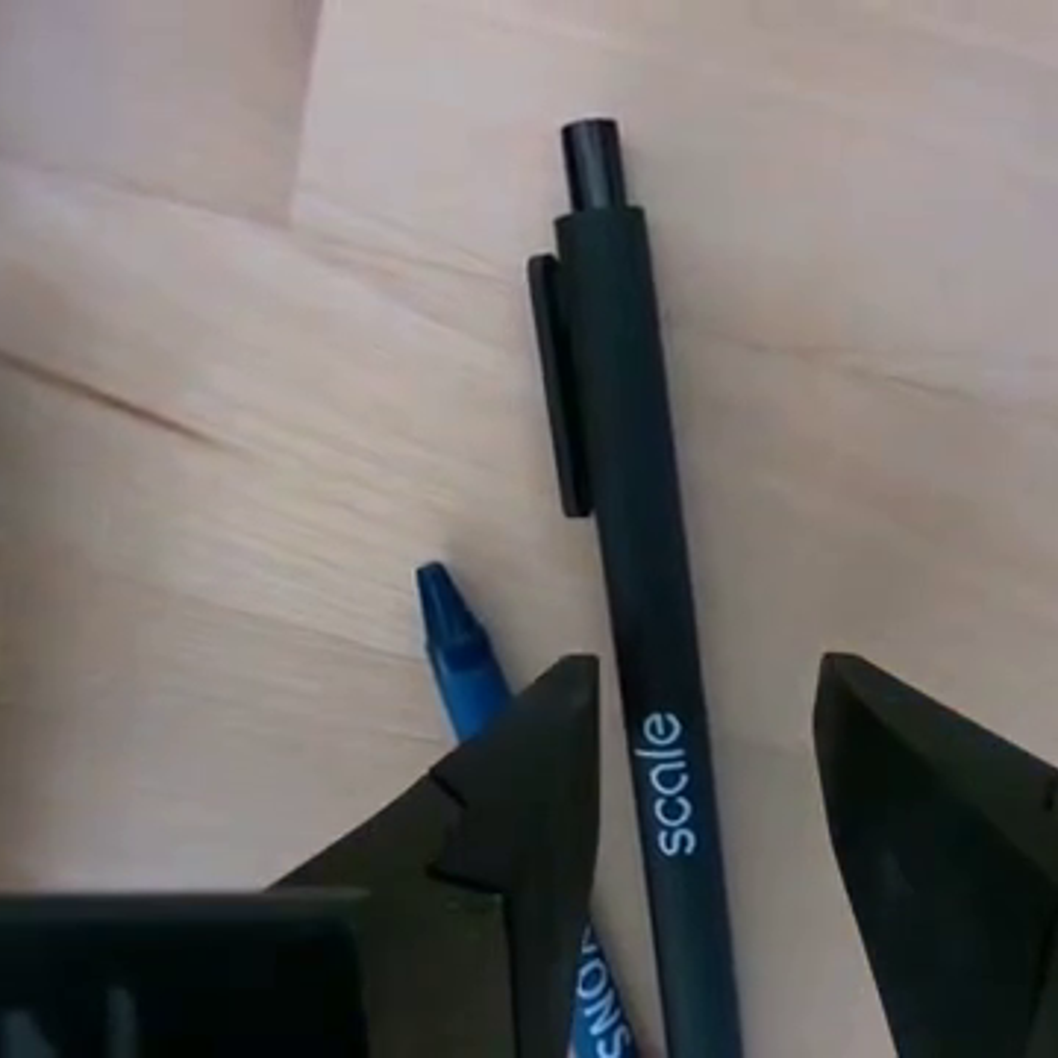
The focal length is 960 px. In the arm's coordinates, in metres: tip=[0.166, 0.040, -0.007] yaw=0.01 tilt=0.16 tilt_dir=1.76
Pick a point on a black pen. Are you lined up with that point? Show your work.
Black pen: pixel (636, 559)
Where the gripper would land: (700, 695)
Error right in the image ≈ -0.008 m
Error up in the image ≈ 0.016 m
Image right, in the arm's axes = (cos(yaw), sin(yaw)) = (cos(0.01), sin(0.01)) = (1.000, 0.010)
Image up, in the arm's axes = (-sin(yaw), cos(yaw)) = (-0.010, 1.000)
Move = error right × image right + error up × image up = -0.008 × (1.000, 0.010) + 0.016 × (-0.010, 1.000) = (-0.008, 0.016) m
Goal = tip + move = (0.166, 0.040) + (-0.008, 0.016) = (0.158, 0.056) m
Length of the move = √((-0.008)² + 0.016²) = 0.018 m
Lined up (within 0.02 m)? 0.018 < 0.02, so yes
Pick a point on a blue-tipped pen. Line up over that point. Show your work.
Blue-tipped pen: pixel (451, 624)
Where the gripper would land: (700, 695)
Error right in the image ≈ -0.030 m
Error up in the image ≈ 0.007 m
Image right, in the arm's axes = (cos(yaw), sin(yaw)) = (cos(0.01), sin(0.01)) = (1.000, 0.010)
Image up, in the arm's axes = (-sin(yaw), cos(yaw)) = (-0.010, 1.000)
Move = error right × image right + error up × image up = -0.030 × (1.000, 0.010) + 0.007 × (-0.010, 1.000) = (-0.030, 0.007) m
Goal = tip + move = (0.166, 0.040) + (-0.030, 0.007) = (0.136, 0.047) m
Length of the move = √((-0.030)² + 0.007²) = 0.031 m
Lined up before the move (within 0.02 m)? 0.031 ≥ 0.02, so no
